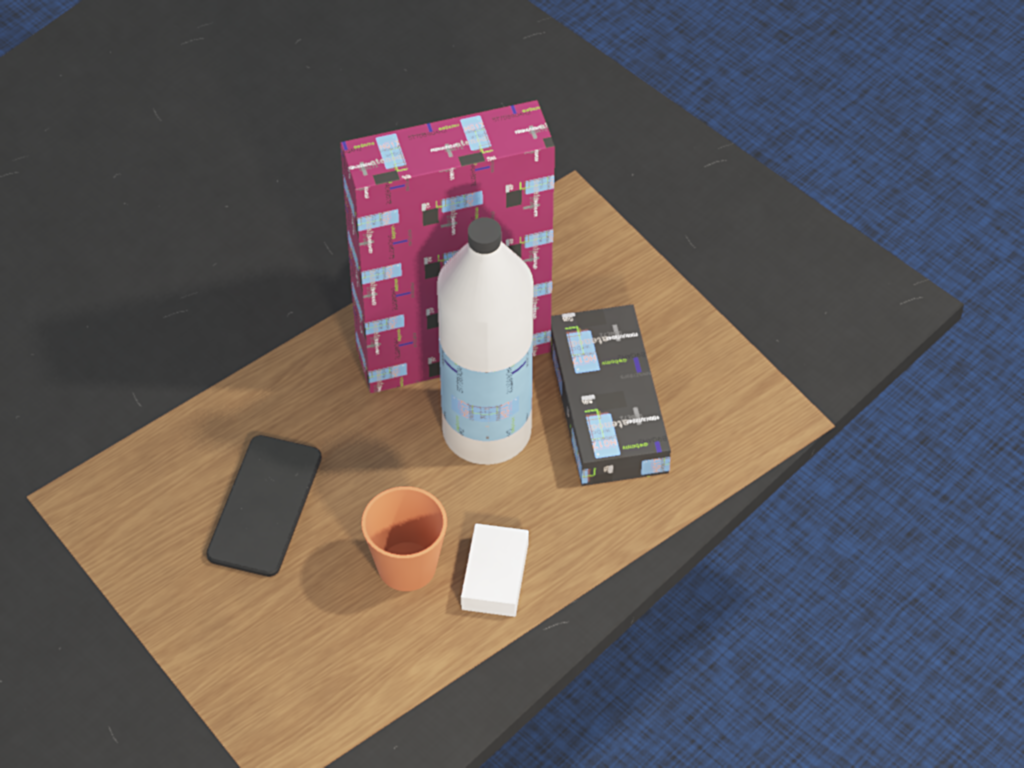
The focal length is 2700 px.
how far is the box at (495, 570) from the point at (515, 366) in real life
I need it in m. -> ~0.19 metres
How far is the point at (787, 595) from me, looking through this camera (m)? -> ~3.41 metres
Along the viewing direction, how far away is the point at (155, 0) (m)? -> ~3.01 metres
